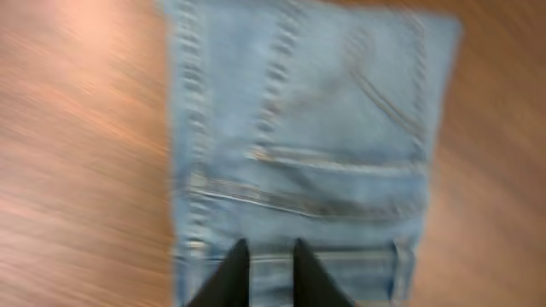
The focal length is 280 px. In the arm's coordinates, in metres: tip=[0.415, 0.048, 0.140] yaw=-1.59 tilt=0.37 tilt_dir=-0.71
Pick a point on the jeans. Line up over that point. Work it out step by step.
Jeans: pixel (308, 128)
Where the gripper would land: (230, 162)
Error right in the picture: about 0.072 m
Error up in the picture: about 0.029 m
Picture right, in the arm's axes = (cos(yaw), sin(yaw)) = (cos(-1.59), sin(-1.59)) = (-0.019, -1.000)
Picture up, in the arm's axes = (-sin(yaw), cos(yaw)) = (1.000, -0.019)
Move = error right * picture right + error up * picture up = 0.072 * (-0.019, -1.000) + 0.029 * (1.000, -0.019) = (0.028, -0.073) m
Target = tip + move = (0.415, 0.048) + (0.028, -0.073) = (0.443, -0.025) m
Distance to move = sqrt(0.028^2 + (-0.073)^2) = 0.078 m
Lined up before moving (within 0.02 m)? 0.078 >= 0.02, so no
